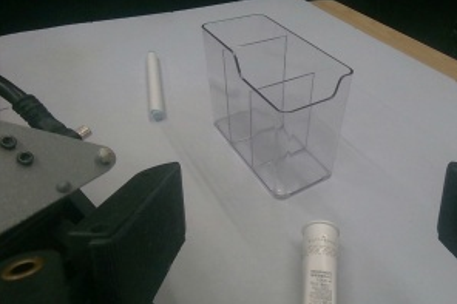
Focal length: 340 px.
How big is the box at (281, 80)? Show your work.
Actual size ≈ 15.0 cm
Edges: (274, 21), (295, 191)
Size in pixels = sqrt((295 - 274)^2 + (191 - 21)^2) = 171 px
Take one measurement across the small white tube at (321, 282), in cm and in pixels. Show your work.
Actual size ≈ 1.8 cm
Edges: (305, 282), (336, 282)
Size in pixels = 336 - 305 = 31 px
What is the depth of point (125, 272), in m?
0.062
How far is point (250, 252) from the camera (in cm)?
23.8
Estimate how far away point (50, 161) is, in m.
0.118
